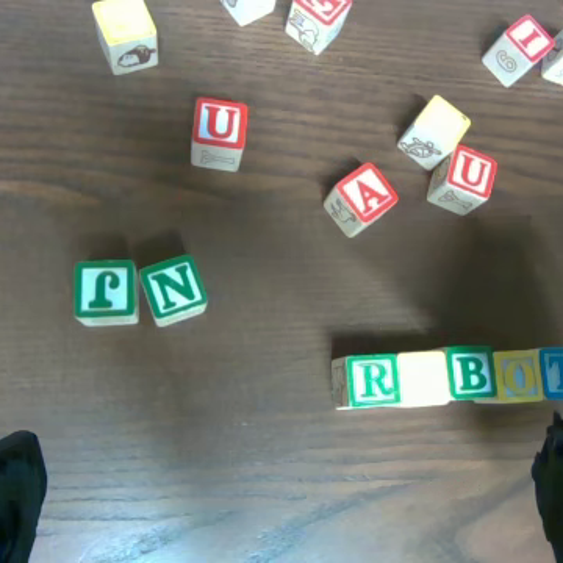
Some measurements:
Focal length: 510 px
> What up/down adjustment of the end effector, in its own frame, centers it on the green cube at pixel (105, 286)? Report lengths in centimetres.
The up/down offset of the green cube at pixel (105, 286) from the tool axis, in the gripper's frame, is 4.5 cm down.
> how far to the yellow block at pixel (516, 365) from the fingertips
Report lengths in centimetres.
My estimate: 24.2 cm.
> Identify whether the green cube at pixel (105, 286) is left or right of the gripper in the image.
Left, I think.
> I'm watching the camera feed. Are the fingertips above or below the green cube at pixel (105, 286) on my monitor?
The fingertips appear below the green cube at pixel (105, 286) in the picture.
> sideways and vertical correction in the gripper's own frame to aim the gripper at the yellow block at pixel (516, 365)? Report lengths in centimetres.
The gripper should go 13.5 cm right and 10.1 cm down.
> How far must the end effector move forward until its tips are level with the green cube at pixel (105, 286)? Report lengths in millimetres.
Estimated 163 mm.
